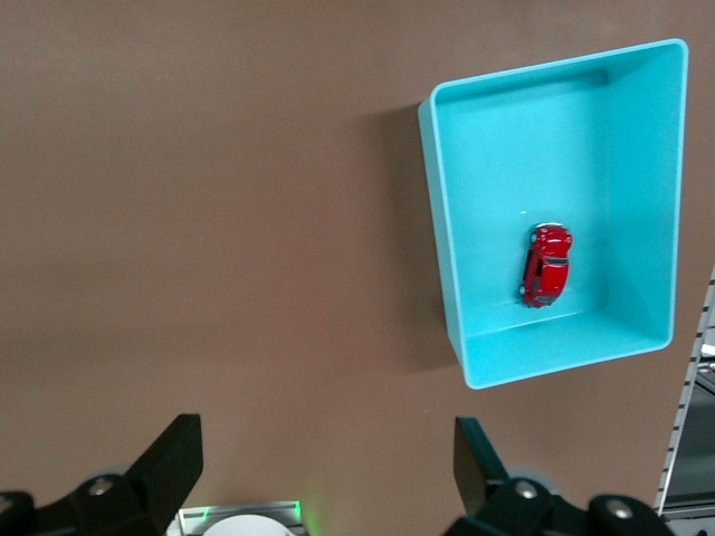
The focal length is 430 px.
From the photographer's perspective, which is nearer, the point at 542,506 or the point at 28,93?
the point at 542,506

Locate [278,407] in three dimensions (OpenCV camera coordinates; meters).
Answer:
(-0.110, 0.185, 0.582)

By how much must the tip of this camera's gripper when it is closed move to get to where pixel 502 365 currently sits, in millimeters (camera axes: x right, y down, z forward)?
(176, 52, 338)

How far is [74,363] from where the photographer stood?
1.759 feet

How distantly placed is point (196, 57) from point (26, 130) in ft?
0.643

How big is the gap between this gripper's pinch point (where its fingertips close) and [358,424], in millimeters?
466

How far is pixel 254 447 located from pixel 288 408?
0.080 m

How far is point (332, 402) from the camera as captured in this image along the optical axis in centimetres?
58.7

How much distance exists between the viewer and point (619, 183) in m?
0.507

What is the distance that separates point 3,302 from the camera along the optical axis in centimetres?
50.5

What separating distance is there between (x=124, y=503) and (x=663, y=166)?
0.528 m

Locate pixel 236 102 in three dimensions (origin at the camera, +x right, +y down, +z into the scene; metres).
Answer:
(-0.133, -0.180, 0.463)

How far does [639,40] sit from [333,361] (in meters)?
0.523

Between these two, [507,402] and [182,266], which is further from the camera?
[507,402]

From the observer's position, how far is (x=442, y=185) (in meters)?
0.410

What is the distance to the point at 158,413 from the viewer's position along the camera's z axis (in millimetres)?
568

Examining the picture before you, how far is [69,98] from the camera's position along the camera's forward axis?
1.465 feet

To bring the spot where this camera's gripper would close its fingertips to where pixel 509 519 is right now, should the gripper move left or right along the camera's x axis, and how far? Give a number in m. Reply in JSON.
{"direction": "right", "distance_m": 0.044}

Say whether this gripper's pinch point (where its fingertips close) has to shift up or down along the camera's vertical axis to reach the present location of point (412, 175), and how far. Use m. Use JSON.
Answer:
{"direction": "up", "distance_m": 0.169}

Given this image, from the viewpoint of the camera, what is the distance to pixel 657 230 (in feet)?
1.530

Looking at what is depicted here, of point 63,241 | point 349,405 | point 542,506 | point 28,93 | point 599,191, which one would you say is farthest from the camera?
point 349,405

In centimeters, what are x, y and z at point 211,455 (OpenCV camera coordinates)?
(-20.6, 25.7, 59.6)

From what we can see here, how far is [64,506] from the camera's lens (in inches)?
3.97

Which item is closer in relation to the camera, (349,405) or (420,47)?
(420,47)

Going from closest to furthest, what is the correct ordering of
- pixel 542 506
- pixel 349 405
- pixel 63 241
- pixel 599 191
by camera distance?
pixel 542 506 → pixel 63 241 → pixel 599 191 → pixel 349 405

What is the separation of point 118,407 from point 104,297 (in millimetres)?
153

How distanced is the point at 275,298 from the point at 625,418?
54.5cm
